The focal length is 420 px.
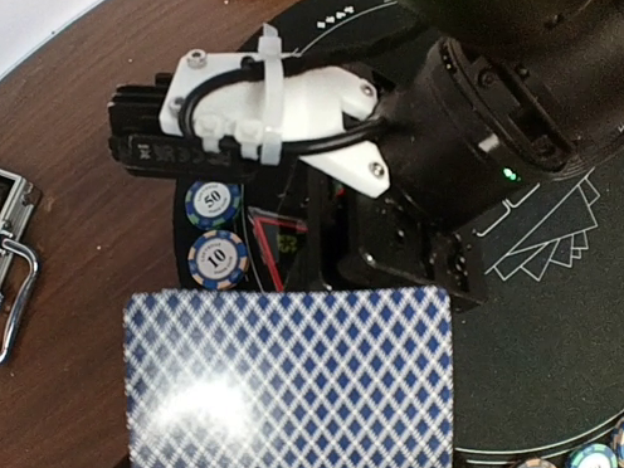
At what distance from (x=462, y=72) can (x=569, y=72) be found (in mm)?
32

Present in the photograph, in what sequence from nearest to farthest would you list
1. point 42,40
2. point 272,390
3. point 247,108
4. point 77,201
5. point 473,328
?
1. point 272,390
2. point 247,108
3. point 473,328
4. point 77,201
5. point 42,40

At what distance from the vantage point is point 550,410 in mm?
229

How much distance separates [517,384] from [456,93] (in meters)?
0.203

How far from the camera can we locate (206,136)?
0.119m

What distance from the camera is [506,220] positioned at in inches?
10.77

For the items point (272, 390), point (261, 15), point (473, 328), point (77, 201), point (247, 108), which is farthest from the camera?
point (261, 15)

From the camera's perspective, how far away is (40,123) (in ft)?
1.141

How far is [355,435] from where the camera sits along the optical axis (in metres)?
0.069

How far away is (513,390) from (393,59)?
264mm

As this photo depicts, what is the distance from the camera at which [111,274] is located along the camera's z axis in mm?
288

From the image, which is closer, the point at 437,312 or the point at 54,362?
the point at 437,312

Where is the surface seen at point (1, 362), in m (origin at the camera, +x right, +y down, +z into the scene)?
(-0.245, 0.103, 0.263)

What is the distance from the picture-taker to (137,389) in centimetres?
6.8

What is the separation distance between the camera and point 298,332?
0.073 metres

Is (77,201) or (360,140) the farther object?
(77,201)

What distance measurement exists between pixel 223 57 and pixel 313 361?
109 millimetres

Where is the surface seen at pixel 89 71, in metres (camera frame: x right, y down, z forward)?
(-0.221, -0.165, 0.363)

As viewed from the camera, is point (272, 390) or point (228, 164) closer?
point (272, 390)

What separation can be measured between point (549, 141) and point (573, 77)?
22 millimetres

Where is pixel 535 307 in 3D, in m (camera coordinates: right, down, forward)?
(0.148, 0.048, 0.252)

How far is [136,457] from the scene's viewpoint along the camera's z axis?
0.065m

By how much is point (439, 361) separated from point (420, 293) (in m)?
0.013
